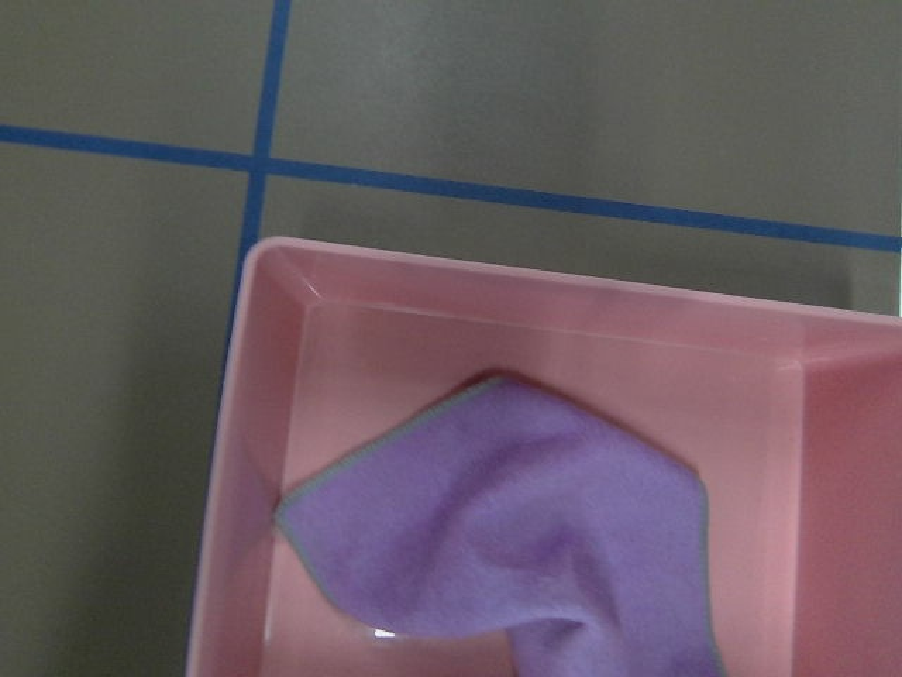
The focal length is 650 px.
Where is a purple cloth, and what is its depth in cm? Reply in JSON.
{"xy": [522, 536], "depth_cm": 35.0}
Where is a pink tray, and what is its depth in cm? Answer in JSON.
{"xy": [261, 425], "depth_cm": 31.9}
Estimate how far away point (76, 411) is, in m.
0.368
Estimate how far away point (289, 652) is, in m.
0.361
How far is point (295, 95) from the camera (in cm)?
39.4
